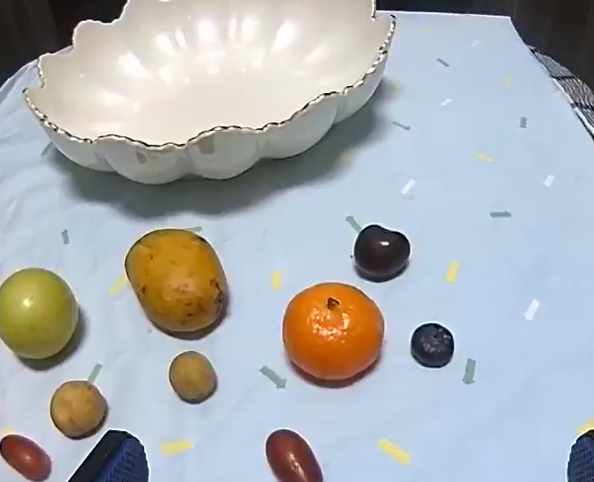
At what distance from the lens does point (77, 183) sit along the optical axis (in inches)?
15.08

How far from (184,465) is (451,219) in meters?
0.205

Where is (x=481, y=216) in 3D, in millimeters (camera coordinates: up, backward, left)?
(16, -318, -112)

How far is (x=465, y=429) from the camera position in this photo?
8.78 inches

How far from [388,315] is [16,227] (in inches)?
10.51

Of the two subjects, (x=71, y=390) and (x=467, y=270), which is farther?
(x=467, y=270)

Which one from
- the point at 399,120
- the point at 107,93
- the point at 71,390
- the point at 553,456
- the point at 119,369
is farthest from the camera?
the point at 107,93

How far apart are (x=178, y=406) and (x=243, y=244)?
10.9 centimetres

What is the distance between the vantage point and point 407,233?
0.315 m

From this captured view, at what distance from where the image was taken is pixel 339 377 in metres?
0.240

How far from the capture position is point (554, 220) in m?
0.307

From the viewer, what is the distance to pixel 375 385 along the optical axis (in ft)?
0.806

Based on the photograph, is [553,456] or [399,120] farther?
[399,120]

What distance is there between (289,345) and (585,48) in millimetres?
624

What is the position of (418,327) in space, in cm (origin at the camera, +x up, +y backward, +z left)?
(-4.2, -25.6, -5.8)

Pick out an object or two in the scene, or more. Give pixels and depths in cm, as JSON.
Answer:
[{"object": "cherry", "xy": [382, 253], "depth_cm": 28.2}]

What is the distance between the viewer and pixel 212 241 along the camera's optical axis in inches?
12.88

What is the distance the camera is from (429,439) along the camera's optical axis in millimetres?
222
